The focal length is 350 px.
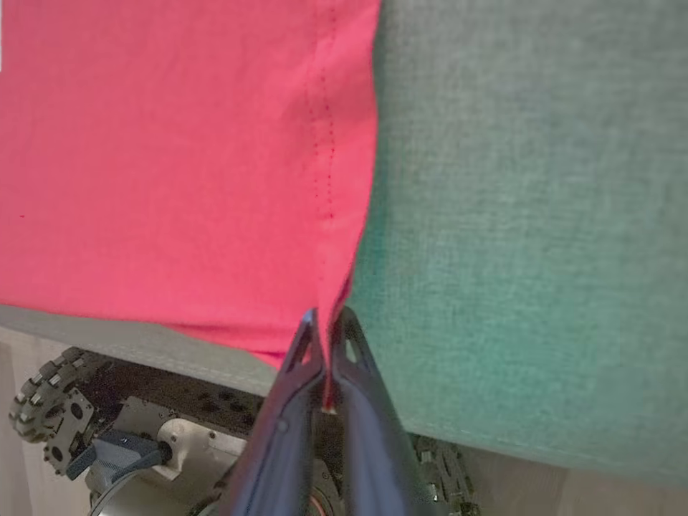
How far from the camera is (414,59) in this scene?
0.348ft

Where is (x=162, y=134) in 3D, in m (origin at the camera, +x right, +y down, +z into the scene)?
(-0.071, -0.048, 0.138)

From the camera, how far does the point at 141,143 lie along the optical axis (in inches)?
5.60

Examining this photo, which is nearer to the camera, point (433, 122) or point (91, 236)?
point (433, 122)

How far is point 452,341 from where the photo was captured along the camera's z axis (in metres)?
0.121

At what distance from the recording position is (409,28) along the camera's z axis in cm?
10.5

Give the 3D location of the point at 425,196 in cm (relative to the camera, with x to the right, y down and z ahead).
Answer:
(2.5, -1.9, 11.2)

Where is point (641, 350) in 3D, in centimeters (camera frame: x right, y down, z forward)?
(8.4, 2.6, 10.1)

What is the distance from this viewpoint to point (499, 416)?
0.401ft

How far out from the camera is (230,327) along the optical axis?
5.72 inches

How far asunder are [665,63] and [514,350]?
0.083 m

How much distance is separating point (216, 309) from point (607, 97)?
14.4 cm

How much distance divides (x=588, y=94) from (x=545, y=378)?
8.2cm

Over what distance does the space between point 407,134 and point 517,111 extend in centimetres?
2.9

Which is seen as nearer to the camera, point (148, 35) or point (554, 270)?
point (554, 270)

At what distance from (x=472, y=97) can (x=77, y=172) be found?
0.551 feet

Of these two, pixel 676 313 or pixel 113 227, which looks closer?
pixel 676 313

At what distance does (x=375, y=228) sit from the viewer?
4.74 inches

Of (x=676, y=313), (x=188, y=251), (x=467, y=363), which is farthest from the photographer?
(x=188, y=251)

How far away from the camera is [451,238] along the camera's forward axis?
113mm

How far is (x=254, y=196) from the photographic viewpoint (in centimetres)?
13.1

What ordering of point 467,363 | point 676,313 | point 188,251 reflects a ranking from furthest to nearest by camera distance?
1. point 188,251
2. point 467,363
3. point 676,313

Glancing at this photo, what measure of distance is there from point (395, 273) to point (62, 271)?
0.175 meters
